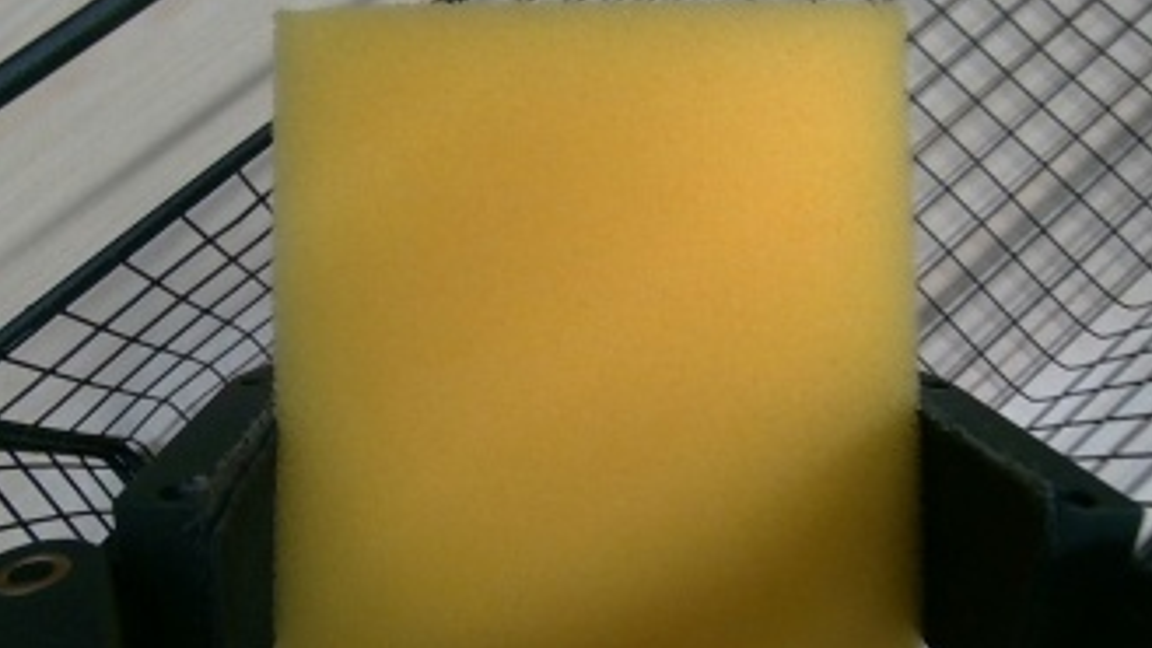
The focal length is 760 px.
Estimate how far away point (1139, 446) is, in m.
0.199
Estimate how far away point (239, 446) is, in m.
0.074
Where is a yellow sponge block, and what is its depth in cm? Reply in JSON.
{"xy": [600, 341], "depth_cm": 7.6}
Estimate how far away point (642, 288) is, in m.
0.076
